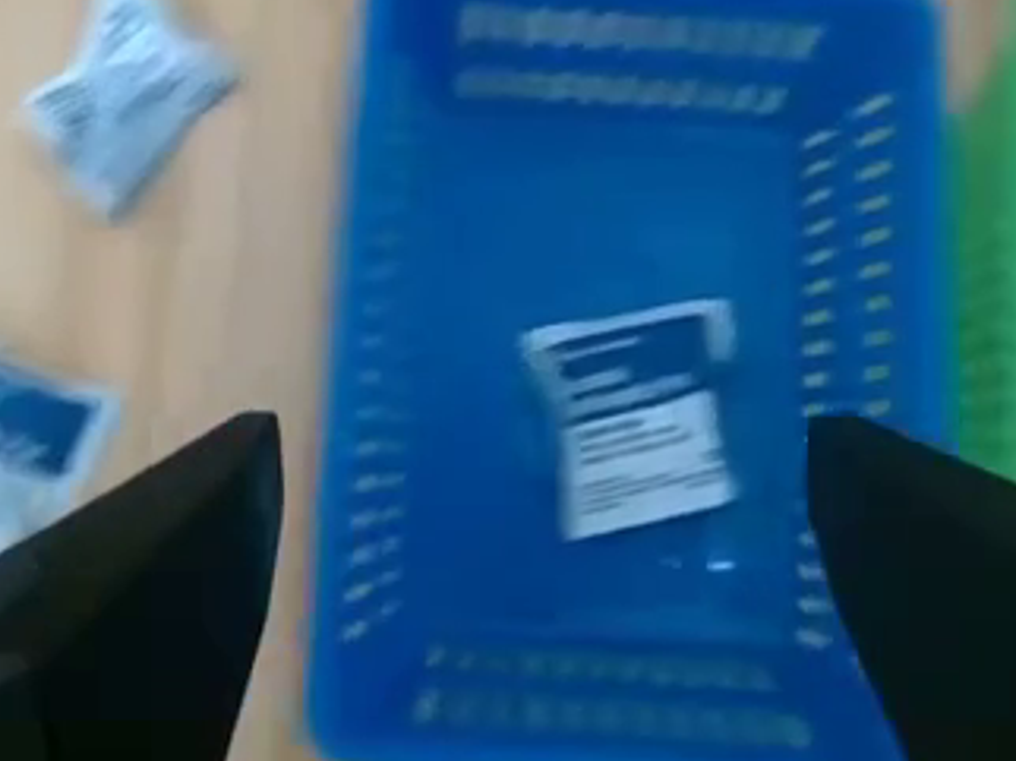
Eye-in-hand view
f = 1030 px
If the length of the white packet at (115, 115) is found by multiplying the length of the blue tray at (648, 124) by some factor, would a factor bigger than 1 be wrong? Yes
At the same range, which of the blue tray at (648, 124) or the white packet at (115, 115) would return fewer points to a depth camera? The white packet
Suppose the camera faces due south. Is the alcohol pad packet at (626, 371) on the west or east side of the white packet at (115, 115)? West
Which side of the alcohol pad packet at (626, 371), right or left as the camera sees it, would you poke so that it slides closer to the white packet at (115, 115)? Right
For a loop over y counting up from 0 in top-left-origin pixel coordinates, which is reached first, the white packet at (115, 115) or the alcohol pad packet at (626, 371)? The white packet
